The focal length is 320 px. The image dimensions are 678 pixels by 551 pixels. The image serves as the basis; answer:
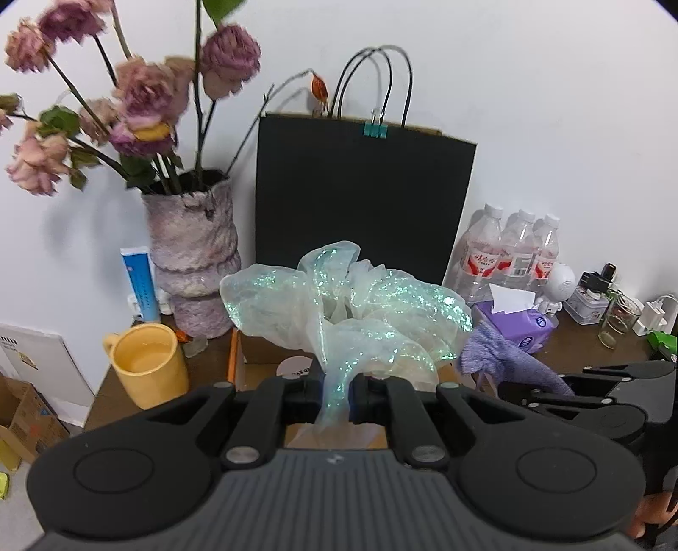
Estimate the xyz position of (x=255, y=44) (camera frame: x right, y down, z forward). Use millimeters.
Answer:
(-74, -221, 222)

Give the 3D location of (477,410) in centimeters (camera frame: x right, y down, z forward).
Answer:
(4.1, 3.7, 8.2)

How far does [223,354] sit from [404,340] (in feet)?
1.247

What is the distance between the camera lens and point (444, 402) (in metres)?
0.085

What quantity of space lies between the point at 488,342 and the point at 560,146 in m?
0.466

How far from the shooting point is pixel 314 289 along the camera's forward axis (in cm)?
15.8

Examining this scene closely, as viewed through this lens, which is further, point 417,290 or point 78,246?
point 78,246

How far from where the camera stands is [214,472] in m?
0.053

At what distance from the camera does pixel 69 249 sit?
0.475 metres

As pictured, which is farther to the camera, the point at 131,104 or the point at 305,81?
the point at 305,81

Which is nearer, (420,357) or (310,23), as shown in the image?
(420,357)

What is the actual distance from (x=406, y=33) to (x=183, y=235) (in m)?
0.419

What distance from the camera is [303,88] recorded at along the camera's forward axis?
379mm

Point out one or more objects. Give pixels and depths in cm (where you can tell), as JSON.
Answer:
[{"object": "crumpled iridescent plastic bag", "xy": [352, 310], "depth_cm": 15.4}, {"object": "yellow mug", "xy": [146, 365]}, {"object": "pouch", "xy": [500, 354], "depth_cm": 22.9}]

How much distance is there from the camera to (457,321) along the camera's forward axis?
156mm

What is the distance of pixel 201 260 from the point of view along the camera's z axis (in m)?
0.384

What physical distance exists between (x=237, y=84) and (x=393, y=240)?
25.7 centimetres

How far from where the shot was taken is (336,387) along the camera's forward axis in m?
0.120
